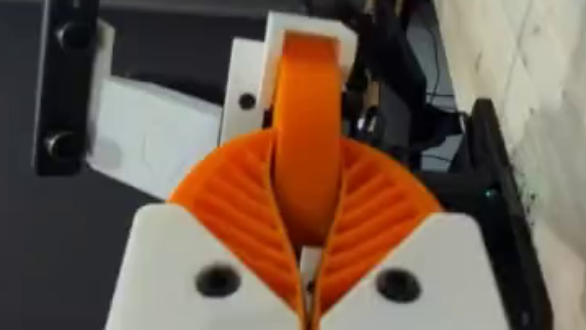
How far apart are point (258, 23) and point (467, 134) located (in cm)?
313.0

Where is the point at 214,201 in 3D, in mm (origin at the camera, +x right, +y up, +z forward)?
(-22, -10, 168)

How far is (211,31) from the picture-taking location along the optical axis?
3442mm

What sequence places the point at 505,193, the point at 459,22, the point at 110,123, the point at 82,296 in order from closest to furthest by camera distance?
the point at 110,123, the point at 505,193, the point at 459,22, the point at 82,296

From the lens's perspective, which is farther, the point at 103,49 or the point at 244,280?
the point at 103,49

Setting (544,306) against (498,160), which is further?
(498,160)

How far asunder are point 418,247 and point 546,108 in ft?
0.89

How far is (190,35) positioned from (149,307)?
3427 millimetres

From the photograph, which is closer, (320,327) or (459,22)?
(320,327)

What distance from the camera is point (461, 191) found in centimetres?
43.5

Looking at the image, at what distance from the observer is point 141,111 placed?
33.0 cm

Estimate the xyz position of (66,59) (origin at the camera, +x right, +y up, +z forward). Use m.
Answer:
(-0.128, 0.060, 0.332)

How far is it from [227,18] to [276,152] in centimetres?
348.4

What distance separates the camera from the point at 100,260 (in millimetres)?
2451

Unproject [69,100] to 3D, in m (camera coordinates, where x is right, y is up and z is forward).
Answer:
(-0.129, 0.037, 0.341)

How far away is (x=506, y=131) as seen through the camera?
454 millimetres

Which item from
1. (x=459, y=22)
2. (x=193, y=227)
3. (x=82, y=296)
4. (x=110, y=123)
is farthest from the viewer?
(x=82, y=296)

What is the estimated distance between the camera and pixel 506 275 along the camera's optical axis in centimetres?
41.4

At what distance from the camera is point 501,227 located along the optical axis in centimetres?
41.8

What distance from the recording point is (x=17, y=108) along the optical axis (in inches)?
117.93

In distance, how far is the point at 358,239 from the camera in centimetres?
16.3

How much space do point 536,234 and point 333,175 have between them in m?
0.26

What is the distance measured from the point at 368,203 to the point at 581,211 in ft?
0.71
